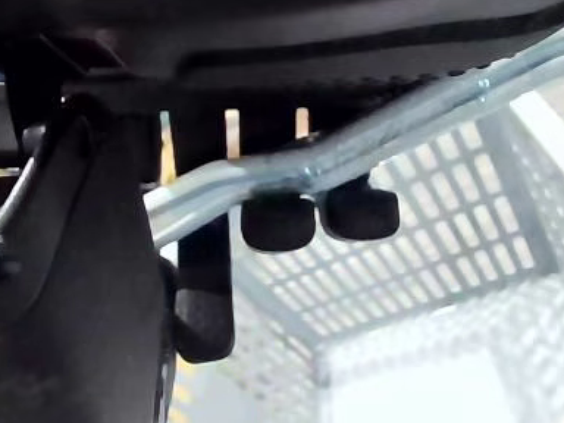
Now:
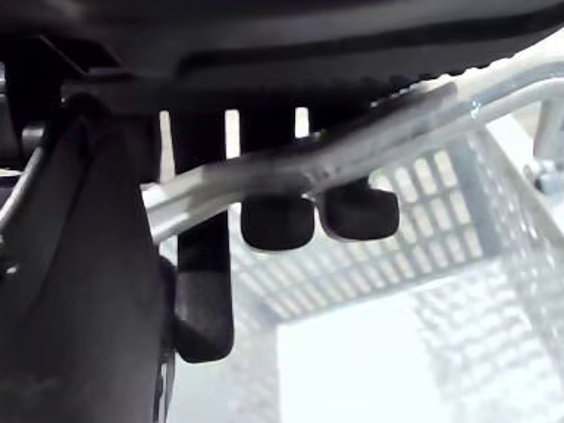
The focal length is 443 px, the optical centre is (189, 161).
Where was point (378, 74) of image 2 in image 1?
on the gripper
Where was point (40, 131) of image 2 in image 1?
on the gripper
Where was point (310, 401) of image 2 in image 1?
out of view
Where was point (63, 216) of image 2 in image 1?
on the gripper
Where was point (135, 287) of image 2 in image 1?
on the gripper
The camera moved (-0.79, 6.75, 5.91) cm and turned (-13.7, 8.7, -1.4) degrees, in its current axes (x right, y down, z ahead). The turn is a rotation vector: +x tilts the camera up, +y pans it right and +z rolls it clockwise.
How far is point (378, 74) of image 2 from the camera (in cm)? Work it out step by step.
Match in image 1: it moves with the camera, so can't triangulate
Depth by eye ≈ 6.2 cm
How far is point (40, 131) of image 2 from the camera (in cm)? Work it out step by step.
Match in image 1: it moves with the camera, so can't triangulate
Depth by eye ≈ 5.8 cm
